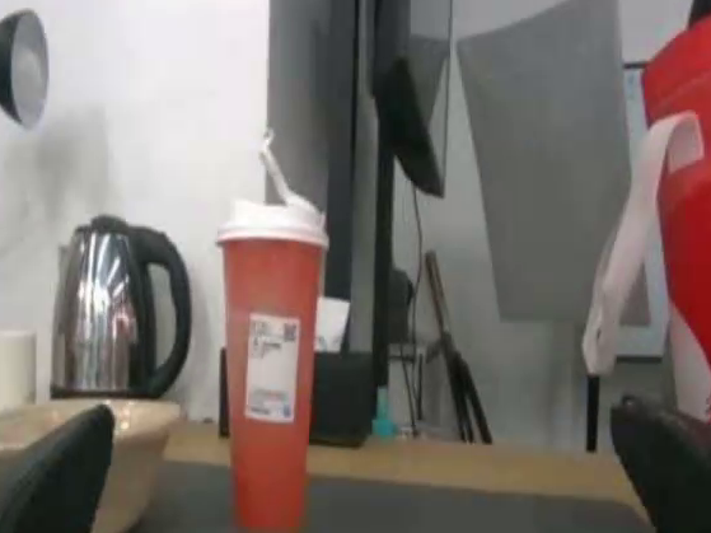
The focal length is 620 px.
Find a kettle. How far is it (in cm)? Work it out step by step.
Pixel: (103, 355)
Edges: (55, 307), (190, 307)
Apparent size = 190 - 55 = 135 px
Actual size ≈ 19.4 cm
Depth = focal length × actual size / apparent size = 620 × 19.4 / 135 = 89.1 cm
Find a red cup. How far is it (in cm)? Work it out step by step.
Pixel: (272, 243)
Edges: (227, 369), (312, 367)
Apparent size = √((312 - 227)² + (369 - 367)²) = 85 px
Actual size ≈ 6.7 cm
Depth = focal length × actual size / apparent size = 620 × 6.7 / 85 = 48.9 cm
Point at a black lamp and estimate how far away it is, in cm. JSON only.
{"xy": [5, 59], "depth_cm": 82.6}
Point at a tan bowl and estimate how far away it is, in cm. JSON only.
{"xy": [138, 447], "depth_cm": 41.9}
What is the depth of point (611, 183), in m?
1.61
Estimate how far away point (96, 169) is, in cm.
103.6
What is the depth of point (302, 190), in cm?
112.6
